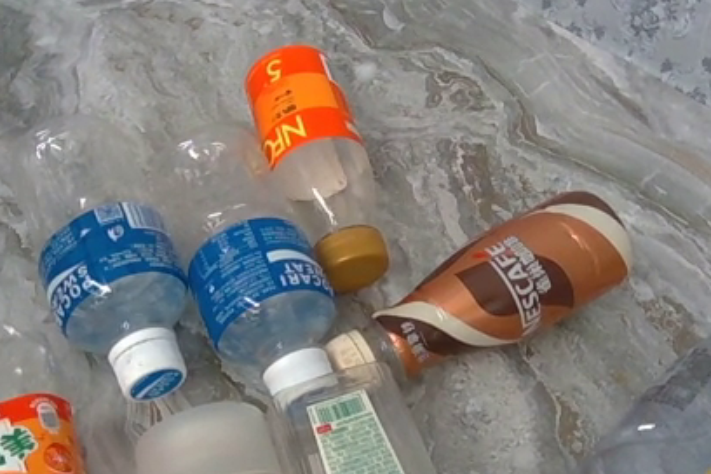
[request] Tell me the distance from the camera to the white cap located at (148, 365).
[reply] The depth is 300 millimetres.
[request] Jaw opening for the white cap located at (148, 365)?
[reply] It measures about 29 millimetres.
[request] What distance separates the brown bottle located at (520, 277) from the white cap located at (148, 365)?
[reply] roughly 178 millimetres
